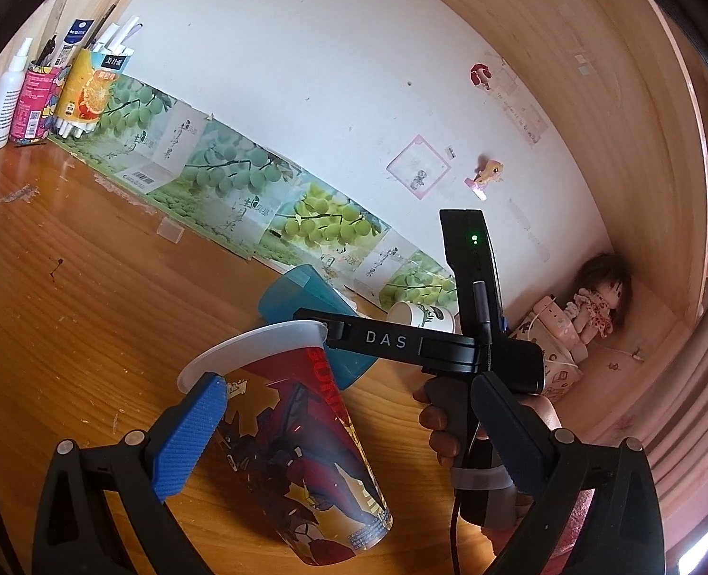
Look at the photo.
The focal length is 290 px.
Out of the doll at (596,301) and pixel (275,217), closest to the camera is pixel (275,217).
Between pixel (404,396) and the tall printed red cup at (307,443), the more distant from the lens is pixel (404,396).
The real-world distance between pixel (310,333) and the doll at (596,301) is approximately 64.4 cm.
